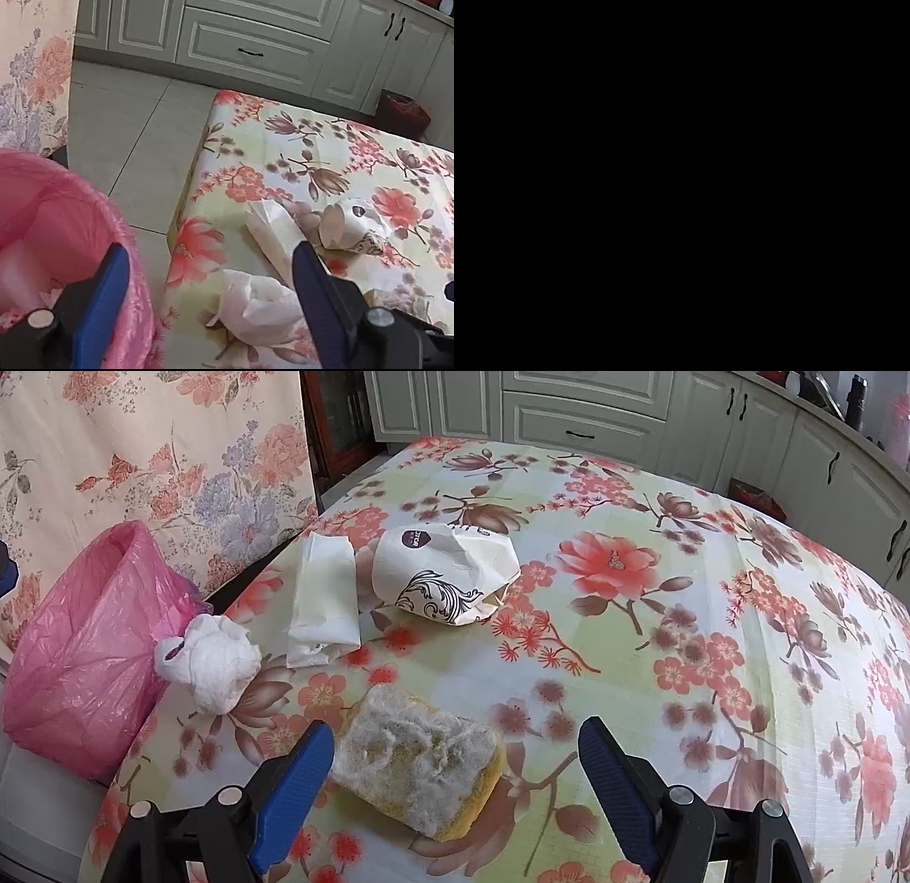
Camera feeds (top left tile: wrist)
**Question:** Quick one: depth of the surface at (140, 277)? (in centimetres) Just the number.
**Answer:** 19.4

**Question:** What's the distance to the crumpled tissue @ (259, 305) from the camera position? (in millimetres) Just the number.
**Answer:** 237

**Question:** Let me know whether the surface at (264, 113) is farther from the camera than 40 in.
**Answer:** no

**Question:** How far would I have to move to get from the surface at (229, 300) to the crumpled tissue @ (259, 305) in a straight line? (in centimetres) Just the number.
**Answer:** 2.2

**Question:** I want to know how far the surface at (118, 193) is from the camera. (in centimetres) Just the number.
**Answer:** 116.4

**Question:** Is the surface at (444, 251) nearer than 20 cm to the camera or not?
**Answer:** no

